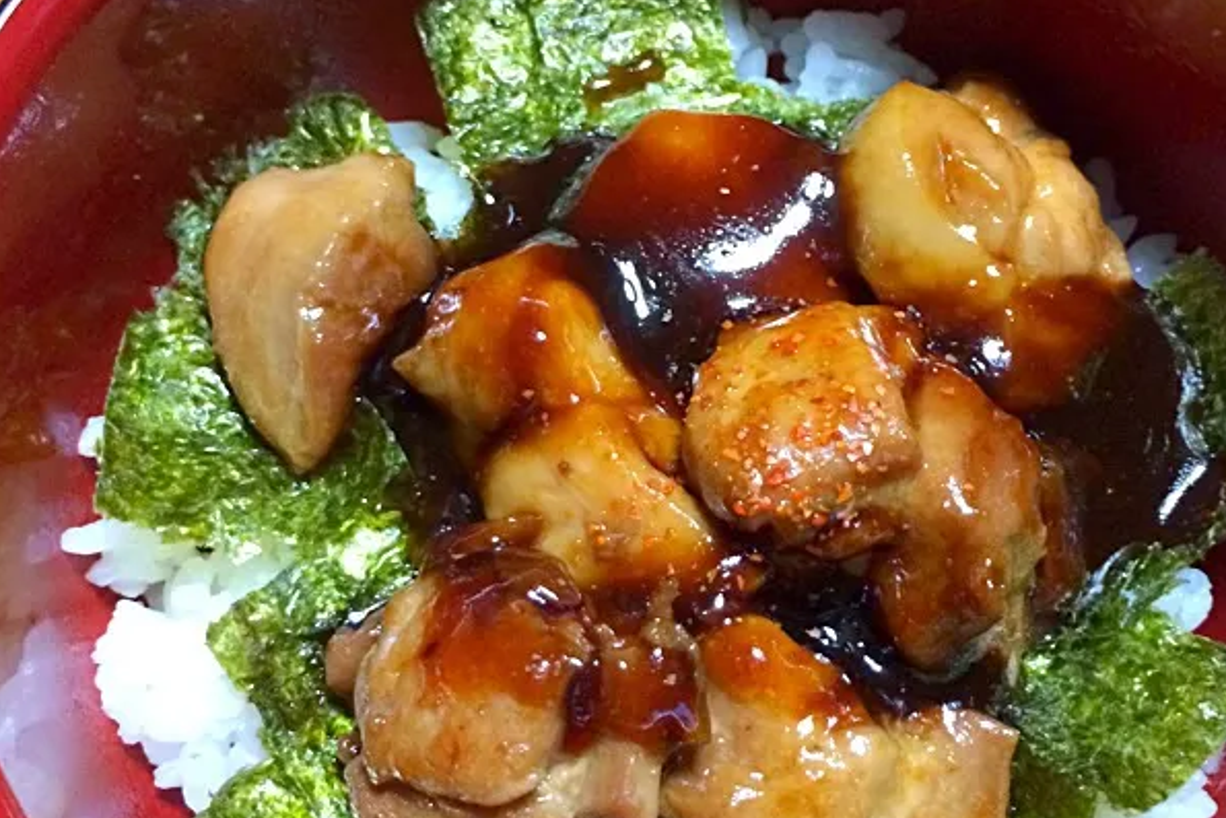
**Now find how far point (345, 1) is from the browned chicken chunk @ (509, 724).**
That's roughly 7.7 cm.

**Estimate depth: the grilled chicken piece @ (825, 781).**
Its depth is about 23.6 cm.

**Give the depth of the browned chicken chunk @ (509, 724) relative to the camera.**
It's 22.8 cm away.

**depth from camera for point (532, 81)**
Roughly 26.7 cm.

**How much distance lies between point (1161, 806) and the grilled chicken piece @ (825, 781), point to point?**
approx 3.7 cm

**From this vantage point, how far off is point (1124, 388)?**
Maybe 25.8 cm.

